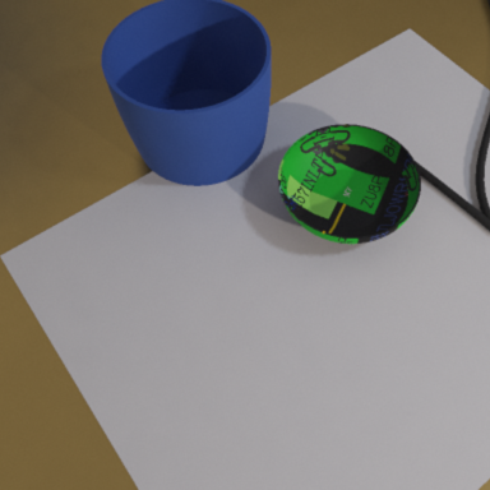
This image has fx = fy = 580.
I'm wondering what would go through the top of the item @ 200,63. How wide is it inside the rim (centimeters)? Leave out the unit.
11.2
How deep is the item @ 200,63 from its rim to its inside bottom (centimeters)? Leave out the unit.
8.4
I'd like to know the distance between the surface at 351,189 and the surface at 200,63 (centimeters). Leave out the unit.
16.6
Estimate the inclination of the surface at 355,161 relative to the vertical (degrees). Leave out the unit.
60
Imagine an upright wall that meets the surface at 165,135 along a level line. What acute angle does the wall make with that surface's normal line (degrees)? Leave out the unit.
88
